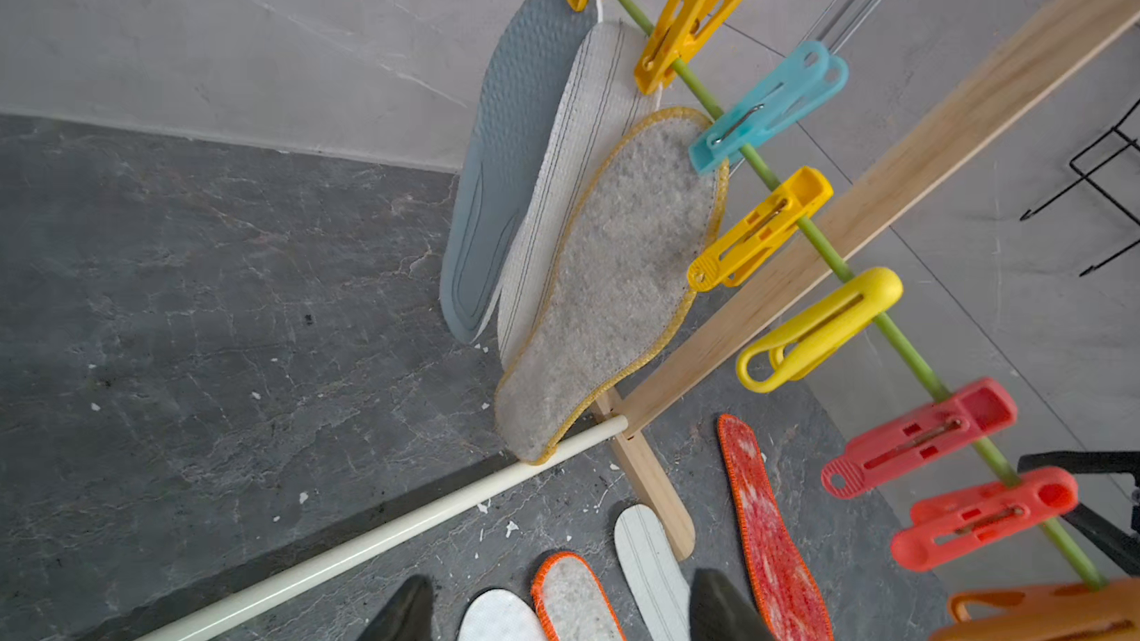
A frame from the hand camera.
Input: Interpolating halfway from the felt insole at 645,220 toward the red clip at 979,411, is the new point to the left or right of where you started?
Output: Right.
Input: Suppose the felt insole were placed in the red clip at 979,411's spot. Would it appear smaller in the camera image than it does now?
Output: No.
Input: Pulled directly away from the camera, would the red clip at 979,411 lead the way ahead of the felt insole?
Output: No.
Input: Which direction, right or left as seen in the image, should the red clip at 979,411 be nudged to get it farther from the felt insole?
Output: Right.
Input: If pixel rows were numbered from the bottom of the photo upward, which of the felt insole or the blue clip at 808,78 would sit on a higher-numbered row?
Output: The blue clip.
Input: If this photo were flipped top-to-bottom, on which side would the blue clip at 808,78 appear, right or left?
Output: Right.
